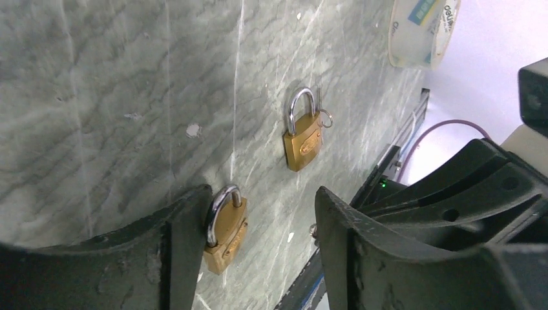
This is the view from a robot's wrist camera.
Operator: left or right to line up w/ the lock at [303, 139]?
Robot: My answer: right.
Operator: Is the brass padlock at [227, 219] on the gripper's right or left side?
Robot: Left, no doubt.
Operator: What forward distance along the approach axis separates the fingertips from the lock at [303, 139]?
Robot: That'd be 0.054 meters.
